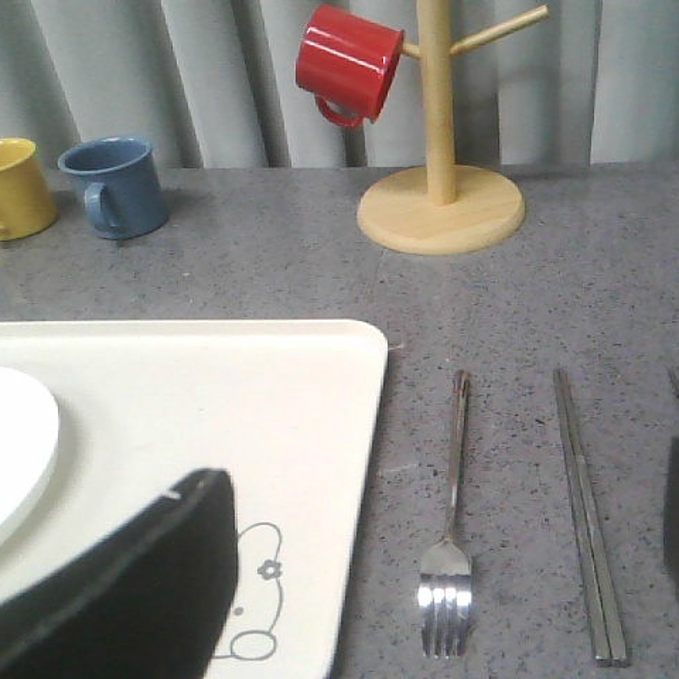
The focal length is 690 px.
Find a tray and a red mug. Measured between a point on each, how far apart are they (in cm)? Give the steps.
Tray: at (270, 402), depth ≈ 43.3 cm
Red mug: at (350, 53), depth ≈ 51.4 cm
Difference across the image ≈ 25.1 cm
Depth difference = 51.4 - 43.3 = 8.1 cm
Distance = sqrt(difference across the image^2 + depth difference^2) = sqrt(25.1^2 + 8.1^2) = 26.4 cm
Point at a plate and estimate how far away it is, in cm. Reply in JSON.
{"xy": [26, 410], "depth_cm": 42.0}
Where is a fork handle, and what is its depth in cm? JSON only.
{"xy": [463, 378], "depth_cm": 44.3}
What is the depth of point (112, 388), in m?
0.449
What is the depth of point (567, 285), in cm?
52.3
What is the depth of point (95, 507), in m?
0.373
